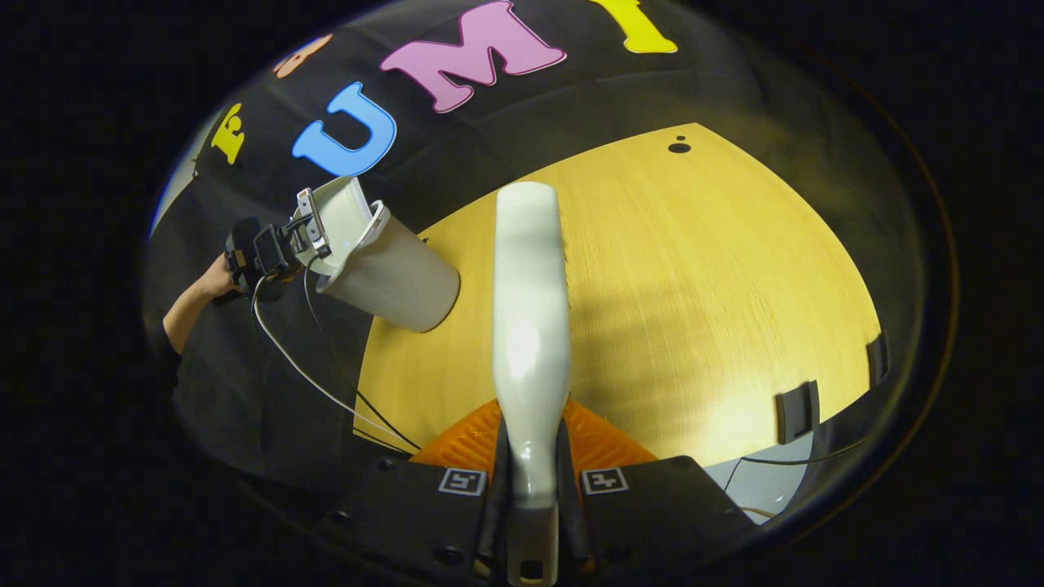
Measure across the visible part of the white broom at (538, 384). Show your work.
Actual size ≈ 3.0 cm
Endpoints: (494, 384), (568, 384)
Size in the image = 568 - 494 = 74 px
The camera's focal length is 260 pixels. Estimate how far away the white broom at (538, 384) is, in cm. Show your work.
Depth = focal length × actual size / size in the image = 260 × 3.0 / 74 = 10.5 cm
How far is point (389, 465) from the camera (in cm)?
6.2
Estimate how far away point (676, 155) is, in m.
0.401
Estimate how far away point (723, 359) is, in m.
0.222
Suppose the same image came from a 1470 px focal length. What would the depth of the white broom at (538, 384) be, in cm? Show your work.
Depth = focal length × actual size / size in the image = 1470 × 3.0 / 74 = 59.6 cm
